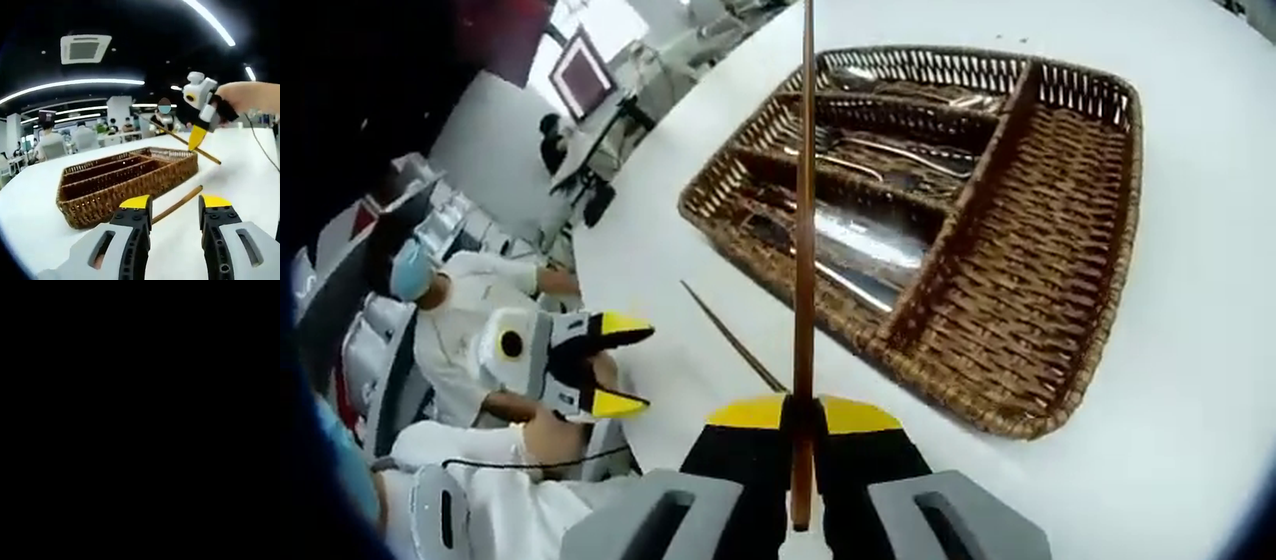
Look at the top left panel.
<question>Depth of the surface at (97, 110) from the viewer? Measure in cm.</question>
<answer>About 459 centimetres.</answer>
<question>Depth of the surface at (224, 59) from the viewer? Measure in cm.</question>
<answer>About 214 centimetres.</answer>
<question>Depth of the surface at (91, 53) from the viewer? Measure in cm.</question>
<answer>About 177 centimetres.</answer>
<question>Depth of the surface at (234, 49) from the viewer? Measure in cm.</question>
<answer>About 164 centimetres.</answer>
<question>Depth of the surface at (208, 242) from the viewer? Measure in cm.</question>
<answer>About 4 centimetres.</answer>
